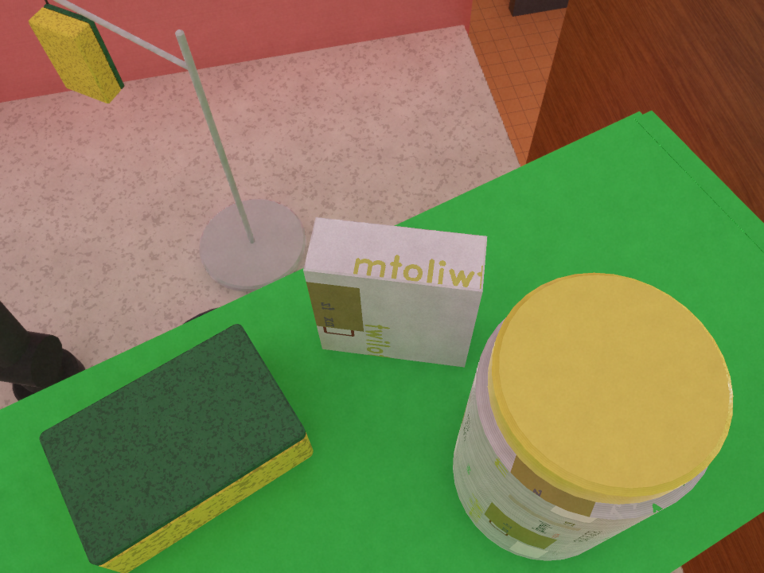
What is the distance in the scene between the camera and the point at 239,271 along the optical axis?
0.939 metres

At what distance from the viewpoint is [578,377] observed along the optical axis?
0.207 m

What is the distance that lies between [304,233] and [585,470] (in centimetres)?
80.5

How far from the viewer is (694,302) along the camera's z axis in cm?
36.4

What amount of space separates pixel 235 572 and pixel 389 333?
128 millimetres

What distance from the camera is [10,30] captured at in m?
1.011

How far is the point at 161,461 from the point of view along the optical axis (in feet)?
0.952

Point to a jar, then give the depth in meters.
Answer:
(588, 415), 0.202 meters

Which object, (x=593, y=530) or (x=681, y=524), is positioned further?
(x=681, y=524)

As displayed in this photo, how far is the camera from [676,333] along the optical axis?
0.702 feet

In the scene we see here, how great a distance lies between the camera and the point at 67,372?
2.787 ft

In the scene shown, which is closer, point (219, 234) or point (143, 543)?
point (143, 543)

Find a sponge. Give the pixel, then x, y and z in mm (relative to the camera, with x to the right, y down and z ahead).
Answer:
[173,450], at (-90, 71, 293)

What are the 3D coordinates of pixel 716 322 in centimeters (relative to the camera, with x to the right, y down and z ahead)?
(17.7, 1.9, 35.7)

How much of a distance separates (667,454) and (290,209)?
2.756 ft

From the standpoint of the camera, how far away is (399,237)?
11.31 inches

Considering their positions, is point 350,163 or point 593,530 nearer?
point 593,530

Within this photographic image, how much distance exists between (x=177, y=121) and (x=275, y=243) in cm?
30.4

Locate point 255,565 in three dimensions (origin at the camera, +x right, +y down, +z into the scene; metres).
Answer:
(-0.057, 0.126, 0.304)
